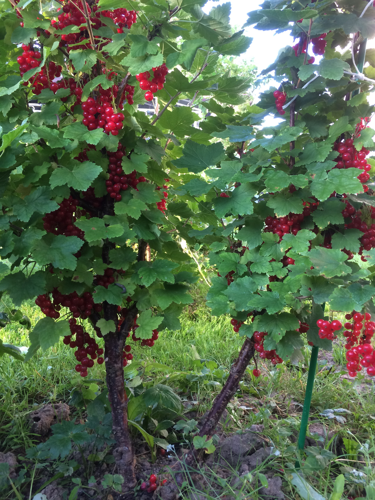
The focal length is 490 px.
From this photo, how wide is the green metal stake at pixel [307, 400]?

1.1cm

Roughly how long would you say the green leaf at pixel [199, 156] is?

7.4cm

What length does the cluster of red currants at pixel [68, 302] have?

9.3cm

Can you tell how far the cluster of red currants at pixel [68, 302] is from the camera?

67.8cm

